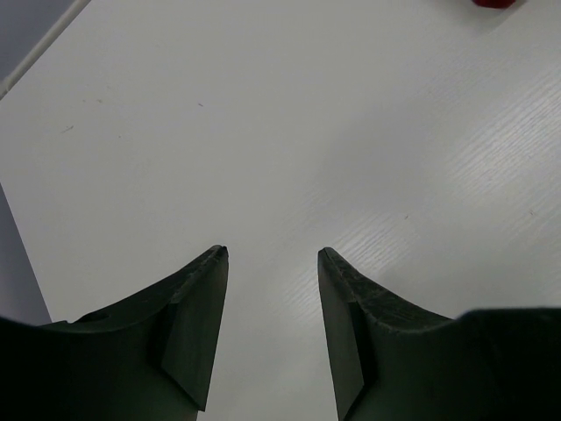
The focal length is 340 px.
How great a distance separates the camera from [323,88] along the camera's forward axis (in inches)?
11.94

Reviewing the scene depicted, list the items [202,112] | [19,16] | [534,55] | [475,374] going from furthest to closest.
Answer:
[19,16]
[202,112]
[534,55]
[475,374]

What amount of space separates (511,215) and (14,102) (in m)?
0.591

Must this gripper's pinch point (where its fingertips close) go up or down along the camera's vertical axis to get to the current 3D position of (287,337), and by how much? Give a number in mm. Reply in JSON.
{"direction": "down", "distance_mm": 83}

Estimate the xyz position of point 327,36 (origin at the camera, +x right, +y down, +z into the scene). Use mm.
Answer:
(40, -163, 310)

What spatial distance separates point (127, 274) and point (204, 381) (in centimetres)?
26.8

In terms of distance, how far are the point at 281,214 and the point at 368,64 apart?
148 millimetres

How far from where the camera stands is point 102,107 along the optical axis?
1.309 feet

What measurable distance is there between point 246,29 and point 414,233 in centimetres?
25.7

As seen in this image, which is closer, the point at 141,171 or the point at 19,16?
the point at 141,171

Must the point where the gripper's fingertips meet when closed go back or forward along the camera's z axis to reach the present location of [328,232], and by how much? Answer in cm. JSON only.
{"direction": "forward", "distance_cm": 13.1}

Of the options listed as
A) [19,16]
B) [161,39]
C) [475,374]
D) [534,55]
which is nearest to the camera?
[475,374]

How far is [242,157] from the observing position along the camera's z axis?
0.321 m

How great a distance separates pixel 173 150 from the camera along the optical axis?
0.352 m

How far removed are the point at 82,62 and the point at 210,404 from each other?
42.3 cm

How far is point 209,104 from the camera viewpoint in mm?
344

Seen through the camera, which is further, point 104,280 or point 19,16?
point 19,16

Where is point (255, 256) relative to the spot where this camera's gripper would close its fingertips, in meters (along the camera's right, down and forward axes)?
(-0.018, 0.020, 0.150)

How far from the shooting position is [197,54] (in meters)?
0.361

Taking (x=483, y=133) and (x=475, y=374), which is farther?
(x=483, y=133)

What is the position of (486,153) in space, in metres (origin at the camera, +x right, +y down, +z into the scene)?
(0.149, -0.046, 0.249)

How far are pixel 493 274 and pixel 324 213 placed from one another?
12.9 cm

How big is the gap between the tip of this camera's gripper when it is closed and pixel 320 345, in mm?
150

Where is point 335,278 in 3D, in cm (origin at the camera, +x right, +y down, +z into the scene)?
(1.6, 1.9, 10.4)

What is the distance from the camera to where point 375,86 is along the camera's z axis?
28.7 centimetres

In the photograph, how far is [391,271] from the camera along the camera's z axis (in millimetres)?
258

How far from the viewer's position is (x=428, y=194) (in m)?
0.258
